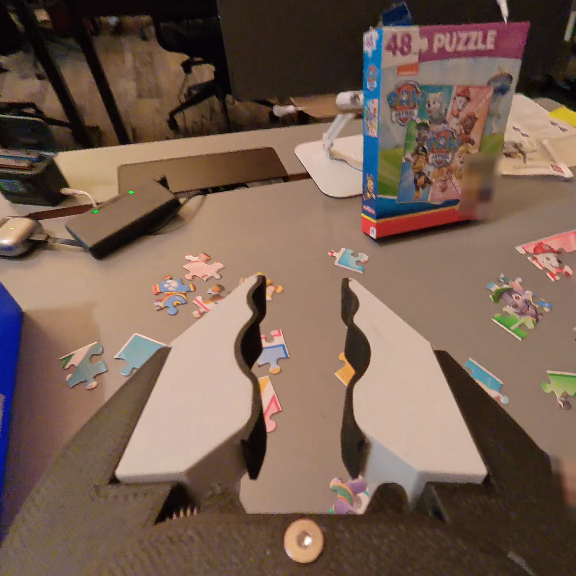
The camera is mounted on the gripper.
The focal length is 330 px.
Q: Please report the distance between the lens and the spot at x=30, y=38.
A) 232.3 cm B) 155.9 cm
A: B)
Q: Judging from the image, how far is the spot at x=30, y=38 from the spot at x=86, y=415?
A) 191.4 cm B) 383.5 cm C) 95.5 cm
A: A)
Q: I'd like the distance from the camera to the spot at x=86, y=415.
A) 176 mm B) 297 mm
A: B)
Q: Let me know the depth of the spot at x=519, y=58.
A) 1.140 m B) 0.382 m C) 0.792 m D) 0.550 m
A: B)
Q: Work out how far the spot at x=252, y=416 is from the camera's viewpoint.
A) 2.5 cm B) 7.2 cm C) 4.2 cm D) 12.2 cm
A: B)
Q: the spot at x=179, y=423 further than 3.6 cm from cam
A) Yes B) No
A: A)
